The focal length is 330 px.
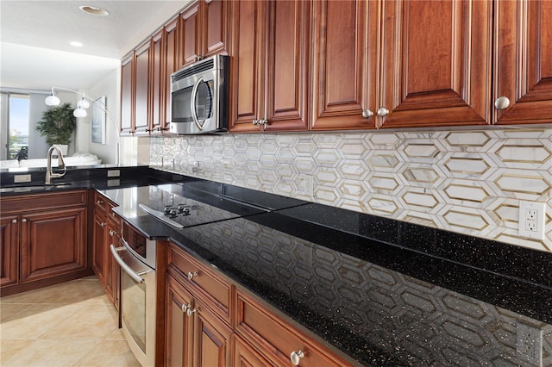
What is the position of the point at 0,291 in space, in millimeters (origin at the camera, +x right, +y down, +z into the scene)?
(-2263, 889, 2701)

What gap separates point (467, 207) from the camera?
3.63 ft

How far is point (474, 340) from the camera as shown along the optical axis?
2.20 ft

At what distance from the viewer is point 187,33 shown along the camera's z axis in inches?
87.0

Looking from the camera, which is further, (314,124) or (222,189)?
(222,189)

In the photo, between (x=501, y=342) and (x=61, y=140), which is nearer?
(x=501, y=342)

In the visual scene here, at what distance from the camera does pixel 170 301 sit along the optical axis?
1.49 m

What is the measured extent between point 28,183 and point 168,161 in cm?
123

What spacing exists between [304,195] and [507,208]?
90 cm

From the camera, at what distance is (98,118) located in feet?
21.4

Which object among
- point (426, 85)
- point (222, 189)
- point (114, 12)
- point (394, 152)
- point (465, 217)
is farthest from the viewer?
point (114, 12)

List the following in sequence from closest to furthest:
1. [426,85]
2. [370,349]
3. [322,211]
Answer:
[370,349] < [426,85] < [322,211]

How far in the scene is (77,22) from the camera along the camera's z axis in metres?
3.10

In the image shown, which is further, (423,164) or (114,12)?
(114,12)

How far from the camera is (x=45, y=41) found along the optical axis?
3689 mm

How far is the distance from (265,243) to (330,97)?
632mm

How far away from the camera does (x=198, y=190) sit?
2654 millimetres

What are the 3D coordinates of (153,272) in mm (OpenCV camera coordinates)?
(-566, 411, 1516)

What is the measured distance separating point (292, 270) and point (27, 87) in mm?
8976

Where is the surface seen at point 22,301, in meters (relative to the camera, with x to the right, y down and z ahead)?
(-2.06, 0.96, 2.67)

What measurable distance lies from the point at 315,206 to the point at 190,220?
0.64 m

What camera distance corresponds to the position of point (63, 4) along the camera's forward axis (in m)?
2.72

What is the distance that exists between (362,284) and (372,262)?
21 centimetres
